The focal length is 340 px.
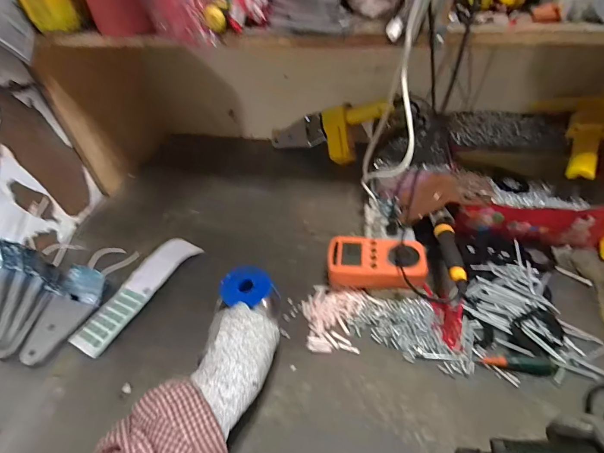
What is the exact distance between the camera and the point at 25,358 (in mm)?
448

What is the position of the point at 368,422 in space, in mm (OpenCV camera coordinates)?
(73, 215, 376)

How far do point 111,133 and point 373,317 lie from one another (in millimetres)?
604

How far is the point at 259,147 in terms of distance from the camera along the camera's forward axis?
0.752 m

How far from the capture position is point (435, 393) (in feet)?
1.314

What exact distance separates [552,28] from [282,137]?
1.728ft

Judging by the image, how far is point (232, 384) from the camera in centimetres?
32.4

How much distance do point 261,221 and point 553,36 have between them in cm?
47.9

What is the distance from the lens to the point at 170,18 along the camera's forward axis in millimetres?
428

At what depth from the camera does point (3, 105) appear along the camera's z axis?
0.511 meters

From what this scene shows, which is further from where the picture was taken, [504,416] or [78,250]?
[78,250]

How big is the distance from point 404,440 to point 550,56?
0.649 meters

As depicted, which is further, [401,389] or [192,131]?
[192,131]

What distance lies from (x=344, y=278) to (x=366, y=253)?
4.8 centimetres

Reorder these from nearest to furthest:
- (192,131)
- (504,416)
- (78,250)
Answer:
(504,416)
(78,250)
(192,131)

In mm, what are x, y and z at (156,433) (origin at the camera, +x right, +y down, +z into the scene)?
(-117, 166, 274)

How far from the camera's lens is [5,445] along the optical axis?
0.385 m

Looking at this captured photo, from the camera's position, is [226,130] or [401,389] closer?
[401,389]

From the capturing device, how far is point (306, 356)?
0.438m

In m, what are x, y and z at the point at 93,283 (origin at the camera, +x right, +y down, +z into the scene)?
(-0.318, 0.087, 0.524)

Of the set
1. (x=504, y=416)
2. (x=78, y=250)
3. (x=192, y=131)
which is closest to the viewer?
(x=504, y=416)

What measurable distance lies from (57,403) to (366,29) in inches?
22.98

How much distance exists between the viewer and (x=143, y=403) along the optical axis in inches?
11.58
